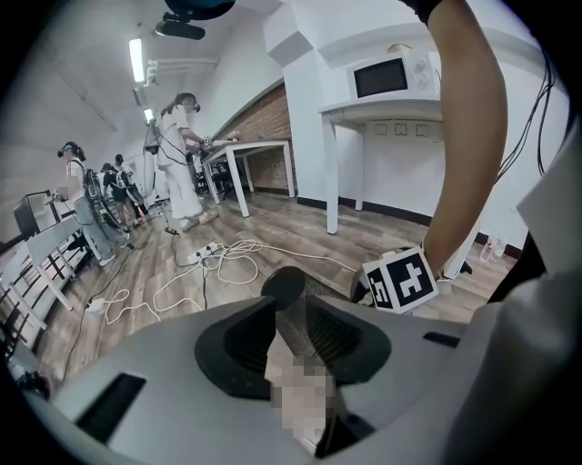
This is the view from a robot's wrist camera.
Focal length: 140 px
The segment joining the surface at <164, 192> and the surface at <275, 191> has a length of 5.13 meters.
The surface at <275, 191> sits 2.10 meters from the camera.
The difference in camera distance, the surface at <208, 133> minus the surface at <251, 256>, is 1.96 meters.
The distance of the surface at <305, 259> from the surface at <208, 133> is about 3.96 meters.
